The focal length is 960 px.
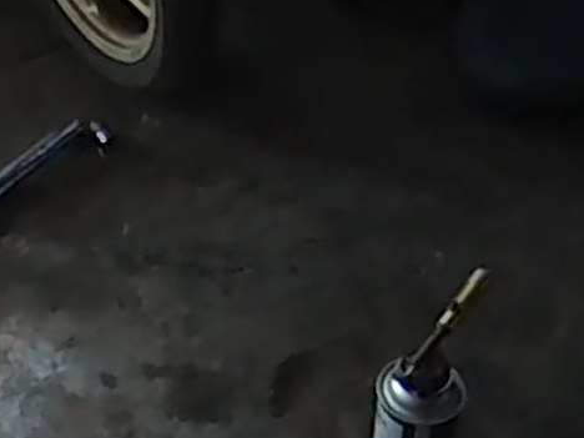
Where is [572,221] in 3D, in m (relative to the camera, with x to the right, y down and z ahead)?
(0.327, 0.006, 1.185)

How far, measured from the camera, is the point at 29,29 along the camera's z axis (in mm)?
1558

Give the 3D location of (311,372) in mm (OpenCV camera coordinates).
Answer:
(17, 155, 963)

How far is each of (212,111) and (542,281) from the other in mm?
449

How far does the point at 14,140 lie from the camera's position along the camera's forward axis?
1.228 meters

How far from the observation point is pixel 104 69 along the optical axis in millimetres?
1281

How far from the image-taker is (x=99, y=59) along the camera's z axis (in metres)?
1.282

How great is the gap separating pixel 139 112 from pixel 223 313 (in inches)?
13.95

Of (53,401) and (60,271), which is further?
(60,271)

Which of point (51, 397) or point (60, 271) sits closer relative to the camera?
point (51, 397)

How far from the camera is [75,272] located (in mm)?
1062

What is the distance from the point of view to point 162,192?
1167 mm

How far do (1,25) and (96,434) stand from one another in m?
0.888

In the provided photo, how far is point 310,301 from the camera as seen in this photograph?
3.338ft

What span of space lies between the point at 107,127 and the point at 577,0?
1.995 feet

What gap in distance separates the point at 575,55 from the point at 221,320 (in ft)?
1.959

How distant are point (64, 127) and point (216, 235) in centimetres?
24.8

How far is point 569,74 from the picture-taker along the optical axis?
4.273 ft

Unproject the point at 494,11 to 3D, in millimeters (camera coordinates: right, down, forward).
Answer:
(270, -278, 1375)

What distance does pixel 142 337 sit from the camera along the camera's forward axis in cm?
100.1
